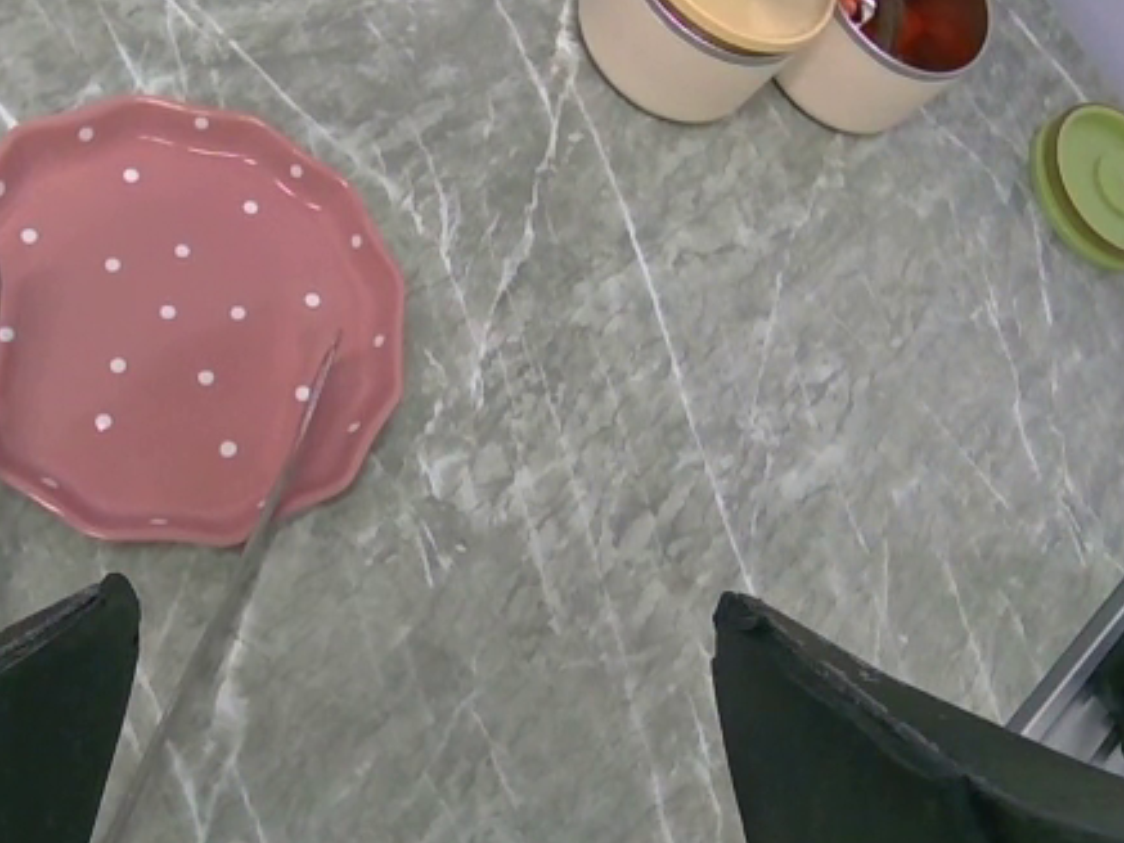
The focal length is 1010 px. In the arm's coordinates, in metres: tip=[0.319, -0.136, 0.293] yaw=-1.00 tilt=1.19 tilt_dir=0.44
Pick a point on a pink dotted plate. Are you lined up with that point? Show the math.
Pink dotted plate: at (189, 260)
Where the gripper would land if it went straight down: (231, 720)
Error right in the image ≈ -0.035 m
Error up in the image ≈ 0.191 m
Image right, in the arm's axes = (cos(yaw), sin(yaw)) = (cos(-1.00), sin(-1.00)) = (0.540, -0.841)
Image up, in the arm's axes = (-sin(yaw), cos(yaw)) = (0.841, 0.540)
Move = error right * image right + error up * image up = -0.035 * (0.540, -0.841) + 0.191 * (0.841, 0.540) = (0.142, 0.133) m
New position = tip + move = (0.319, -0.136) + (0.142, 0.133) = (0.461, -0.003) m
Distance to move = sqrt(0.142^2 + 0.133^2) = 0.195 m
Lined up (within 0.02 m)? 0.195 >= 0.02, so no
